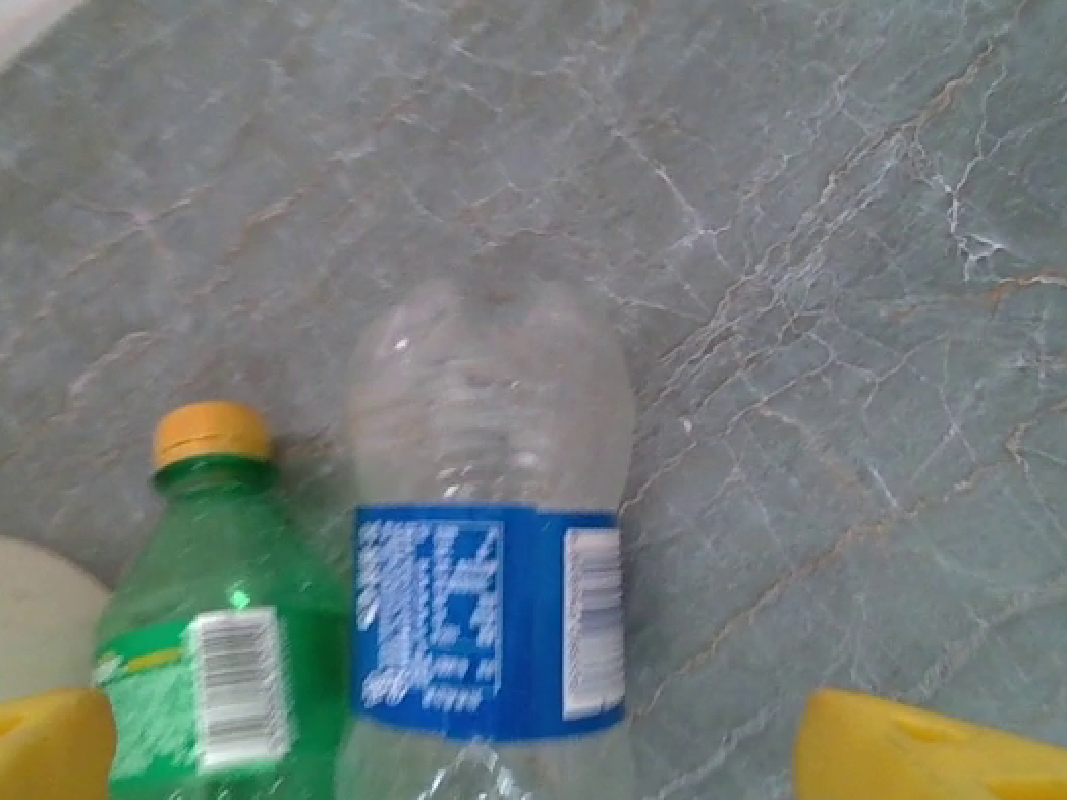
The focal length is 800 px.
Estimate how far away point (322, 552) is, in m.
0.223
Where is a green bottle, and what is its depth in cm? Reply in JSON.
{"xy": [222, 630], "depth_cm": 16.9}
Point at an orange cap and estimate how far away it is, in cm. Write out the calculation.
Pixel: (204, 426)
Opposite edges: (153, 437), (267, 428)
Apparent span = sqrt((267 - 153)^2 + (437 - 428)^2) = 114 px
Physical span: about 2.9 cm
Distance = focal length * physical span / apparent span = 800 * 2.9 / 114 = 20.4 cm
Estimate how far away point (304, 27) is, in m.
0.261
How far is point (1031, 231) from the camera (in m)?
0.169
